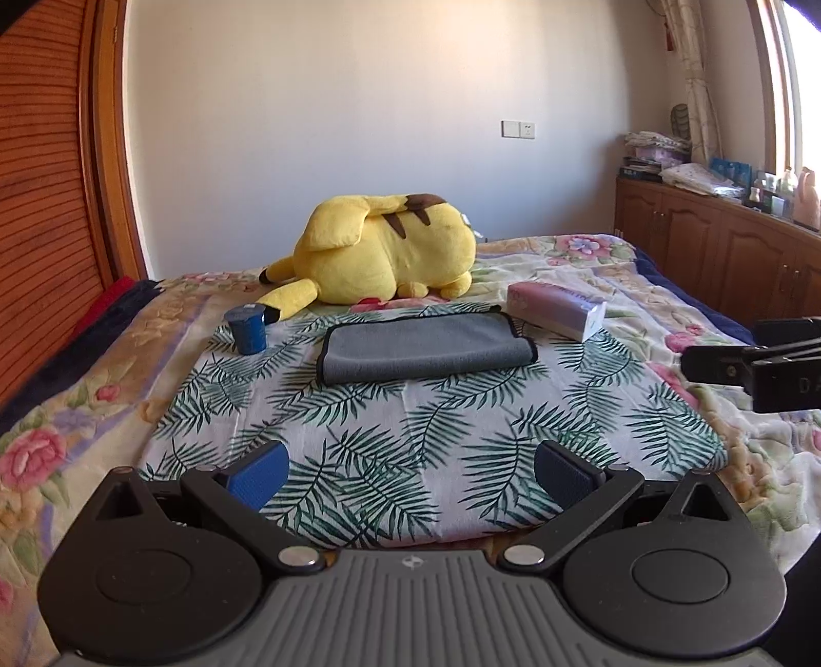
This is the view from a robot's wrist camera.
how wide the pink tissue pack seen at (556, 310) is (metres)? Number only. 0.073
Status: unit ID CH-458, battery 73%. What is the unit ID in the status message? The unit ID is CH-458.
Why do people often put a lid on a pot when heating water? A lid keeps the heat in, so the water boils sooner.
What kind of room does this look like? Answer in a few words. A bedroom
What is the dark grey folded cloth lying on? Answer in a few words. A leaf-patterned cloth
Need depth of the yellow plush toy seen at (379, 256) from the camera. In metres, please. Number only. 0.729
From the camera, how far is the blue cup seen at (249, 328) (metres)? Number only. 0.531
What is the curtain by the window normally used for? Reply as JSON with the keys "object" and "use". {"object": "curtain", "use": "blocking light and giving privacy"}
